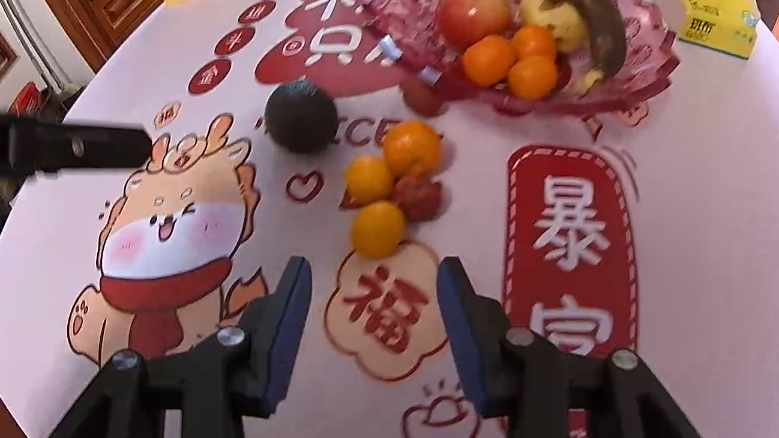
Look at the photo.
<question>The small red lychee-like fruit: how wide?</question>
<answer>3.4 centimetres.</answer>
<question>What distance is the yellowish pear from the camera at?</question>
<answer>27.4 centimetres.</answer>
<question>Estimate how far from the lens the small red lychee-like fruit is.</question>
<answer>22.5 centimetres.</answer>
